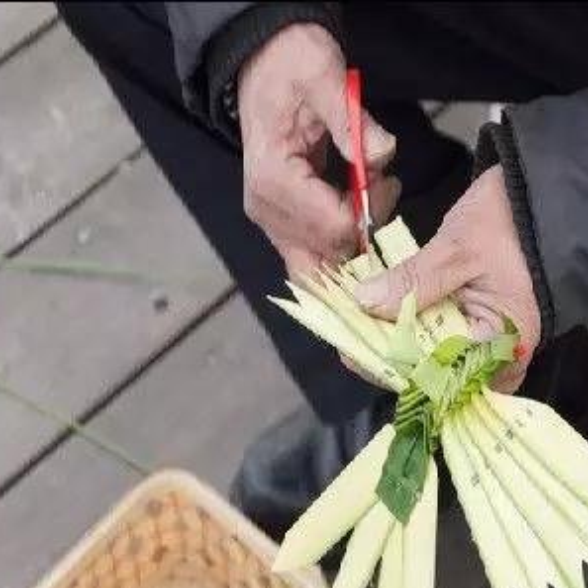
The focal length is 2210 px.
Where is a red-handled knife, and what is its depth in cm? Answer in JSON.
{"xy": [359, 161], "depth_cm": 110.7}
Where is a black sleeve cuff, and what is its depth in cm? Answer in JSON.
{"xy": [521, 208], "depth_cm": 103.9}
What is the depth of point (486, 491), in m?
0.92
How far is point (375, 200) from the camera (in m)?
1.13
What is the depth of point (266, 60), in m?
1.20
